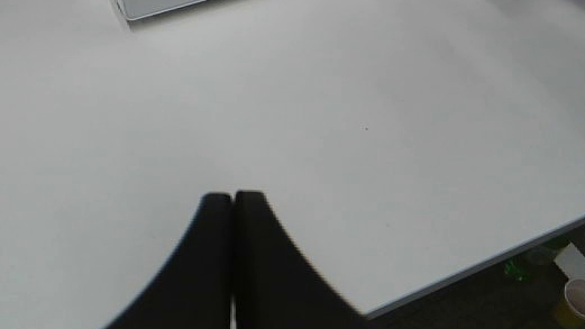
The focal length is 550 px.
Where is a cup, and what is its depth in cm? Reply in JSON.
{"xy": [574, 309], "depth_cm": 111.4}
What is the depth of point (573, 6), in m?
0.542
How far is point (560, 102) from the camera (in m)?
0.463
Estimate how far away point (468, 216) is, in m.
0.397
